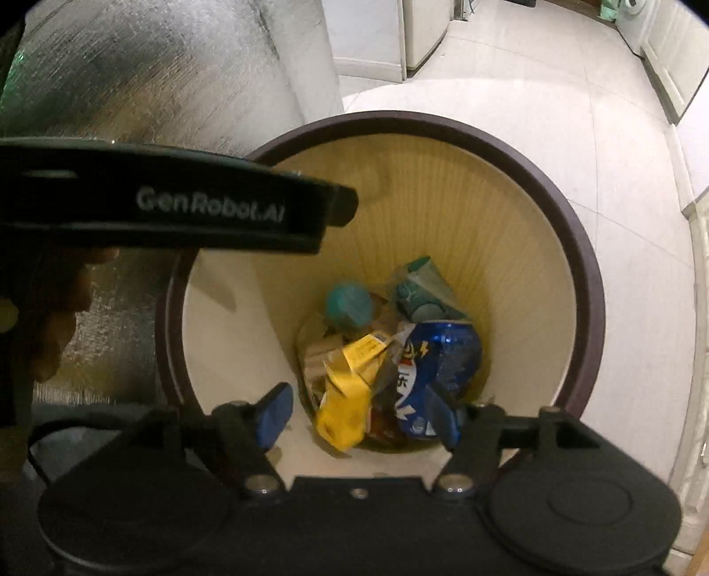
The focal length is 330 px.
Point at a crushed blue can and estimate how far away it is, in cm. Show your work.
Pixel: (442, 351)
Opposite edges: (401, 429), (461, 320)
Span in pixels = √((461 − 401)² + (429 − 320)²) = 124 px
Physical span ≈ 10.6 cm
Distance from the camera = focal length × physical span / span in pixels = 330 × 10.6 / 124 = 28.2 cm
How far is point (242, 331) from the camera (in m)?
0.248
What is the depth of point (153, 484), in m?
0.048
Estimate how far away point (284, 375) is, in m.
0.300
